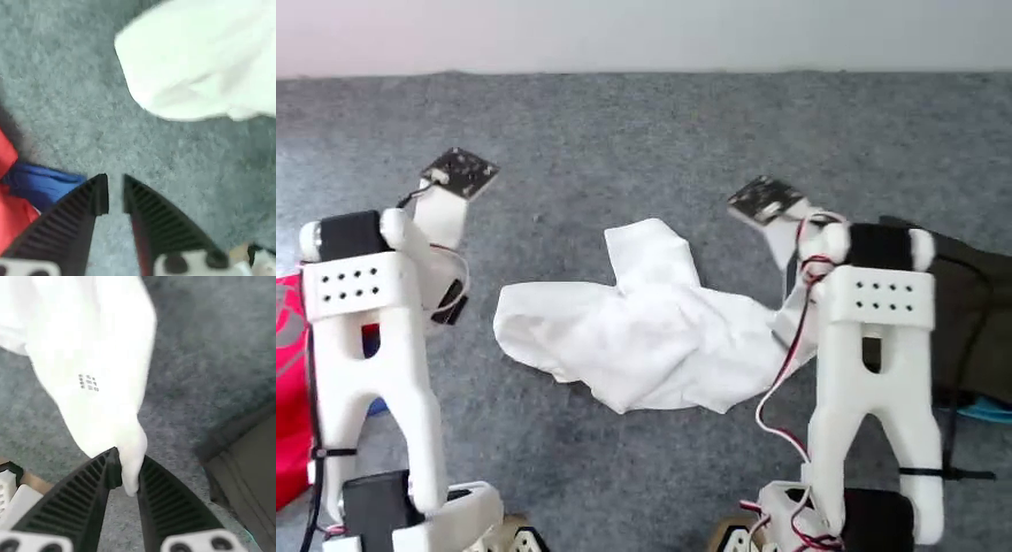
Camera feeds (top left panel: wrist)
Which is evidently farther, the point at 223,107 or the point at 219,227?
the point at 219,227

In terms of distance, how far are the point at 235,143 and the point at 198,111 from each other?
0.047 metres

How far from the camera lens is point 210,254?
78 mm

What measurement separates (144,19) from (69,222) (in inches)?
6.19

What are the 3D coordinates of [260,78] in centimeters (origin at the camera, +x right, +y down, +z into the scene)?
(8.9, -4.4, 19.7)

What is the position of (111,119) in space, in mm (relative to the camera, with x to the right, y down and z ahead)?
(-22, -15, 220)

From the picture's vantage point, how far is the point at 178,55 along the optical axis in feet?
0.644

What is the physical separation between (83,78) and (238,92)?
0.121 m

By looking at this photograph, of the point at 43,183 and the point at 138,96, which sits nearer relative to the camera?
the point at 138,96

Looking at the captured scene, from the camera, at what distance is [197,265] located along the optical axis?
74mm

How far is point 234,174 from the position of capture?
0.232 meters

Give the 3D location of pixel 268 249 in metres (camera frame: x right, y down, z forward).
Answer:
(0.123, 0.105, 0.252)

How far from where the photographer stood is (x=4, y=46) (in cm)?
20.2

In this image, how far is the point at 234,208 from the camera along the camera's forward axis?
0.792 feet

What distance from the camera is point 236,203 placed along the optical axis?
24.0 cm

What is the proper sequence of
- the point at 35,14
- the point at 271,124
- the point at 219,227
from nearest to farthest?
the point at 35,14 → the point at 271,124 → the point at 219,227

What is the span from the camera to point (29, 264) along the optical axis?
0.073m

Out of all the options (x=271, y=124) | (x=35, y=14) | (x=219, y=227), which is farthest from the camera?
(x=219, y=227)

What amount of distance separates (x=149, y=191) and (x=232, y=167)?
135 millimetres

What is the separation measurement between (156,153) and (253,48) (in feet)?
0.358

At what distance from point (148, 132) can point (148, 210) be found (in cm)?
12.1

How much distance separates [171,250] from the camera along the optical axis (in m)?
0.083
